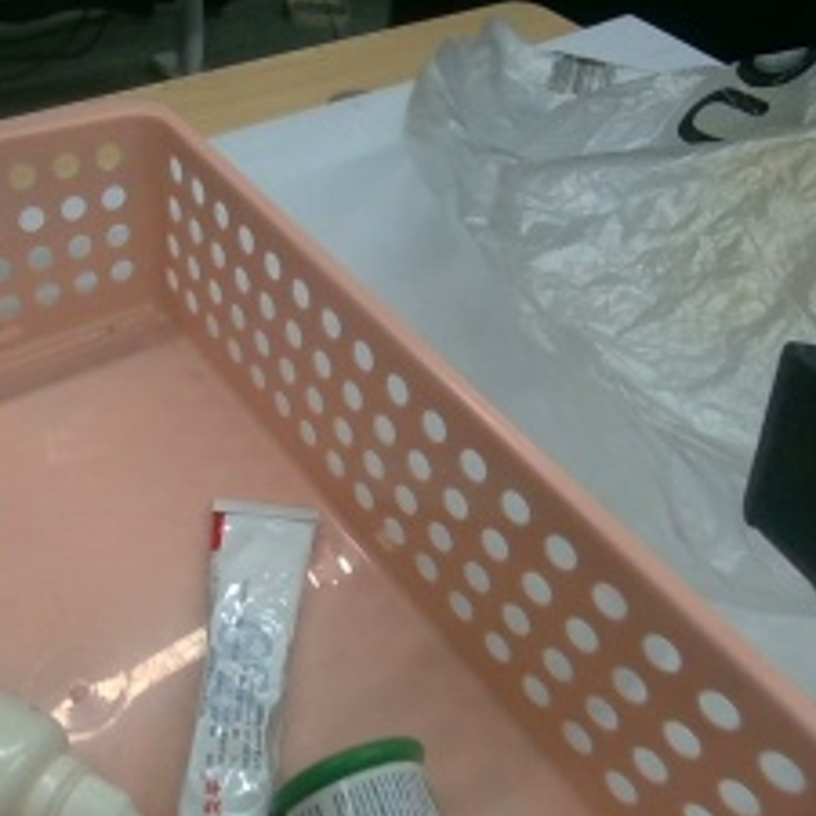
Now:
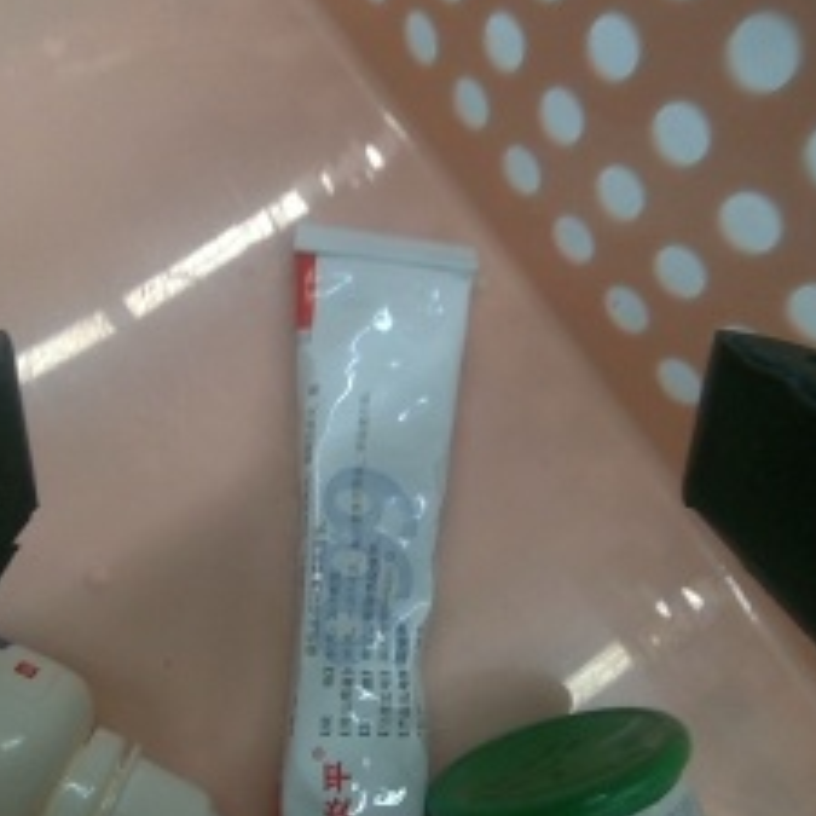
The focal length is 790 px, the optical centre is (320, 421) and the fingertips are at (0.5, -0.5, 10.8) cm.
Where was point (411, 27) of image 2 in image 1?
[277, 399]
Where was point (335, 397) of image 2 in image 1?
[229, 582]
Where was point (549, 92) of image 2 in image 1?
[336, 420]
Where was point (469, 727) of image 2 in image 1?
[299, 763]
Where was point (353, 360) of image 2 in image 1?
[240, 563]
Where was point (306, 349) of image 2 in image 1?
[214, 561]
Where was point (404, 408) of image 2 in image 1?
[269, 585]
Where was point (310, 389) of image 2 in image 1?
[214, 579]
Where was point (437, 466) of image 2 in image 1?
[289, 618]
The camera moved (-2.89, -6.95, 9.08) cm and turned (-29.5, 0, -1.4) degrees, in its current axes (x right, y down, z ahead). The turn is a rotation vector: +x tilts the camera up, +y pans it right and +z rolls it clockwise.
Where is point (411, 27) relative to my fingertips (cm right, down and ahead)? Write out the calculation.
Same point in image 1: (277, 399)
Lens distortion: small
Without the rotation = (277, 399) rotated by (29.5, 0, 1.4) degrees = (276, -57)
Disparity in x = 276 − 411 = -135 px
Pixels from centre = 276 − 320 = -44 px
Depth = (focal length × move right − pixels from centre × move ahead) ÷ disparity = (790 × (-2.89) − (-44) × 9.08) ÷ (-135) = (-2283.1 − (-399.52)) ÷ (-135) = -1883.58 ÷ (-135) = 14.0 cm
Right of the camera = (x − centre x) × depth ÷ focal length = (411 − 320) × 14.0 ÷ 790 = 1.6 cm
Down from the camera = (y − centre y) × depth ÷ focal length = (27 − 421) × 14.0 ÷ 790 = -7.0 cm
From the fingertips = (right, down, depth) − fingertips = (1.6, -7.0, 14.0) − (0.5, -0.5, 10.8) = (1.1, -6.5, 3.2) cm
Between the fingers? no
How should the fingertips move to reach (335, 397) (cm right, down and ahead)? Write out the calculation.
Same point in image 1: (229, 582)
Lens distortion: small
Without the rotation = (229, 582) rotated by (29.5, 0, 1.4) degrees = (227, 162)
Disparity in y = 162 − 397 = -235 px
Pixels from centre = 162 − 421 = -259 px
Depth = (focal length × move down − pixels from centre × move ahead) ÷ disparity = (790 × (-6.95) − (-259) × 9.08) ÷ (-235) = (-5490.5 − (-2351.72)) ÷ (-235) = -3138.78 ÷ (-235) = 13.4 cm
Right of the camera = (x − centre x) × depth ÷ focal length = (335 − 320) × 13.4 ÷ 790 = 0.3 cm
Down from the camera = (y − centre y) × depth ÷ focal length = (397 − 421) × 13.4 ÷ 790 = -0.4 cm
From the fingertips = (right, down, depth) − fingertips = (0.3, -0.4, 13.4) − (0.5, -0.5, 10.8) = (-0.2, 0.1, 2.6) cm
Between the fingers? no
